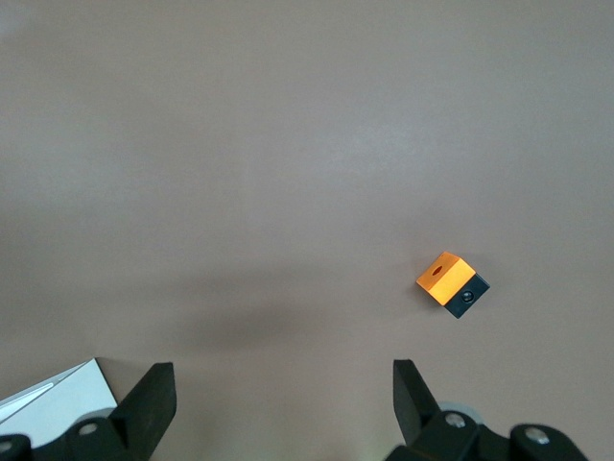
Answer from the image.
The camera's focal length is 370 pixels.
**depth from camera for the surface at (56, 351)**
0.666 metres

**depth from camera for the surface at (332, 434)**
0.668 metres

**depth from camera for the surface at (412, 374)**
0.133 metres

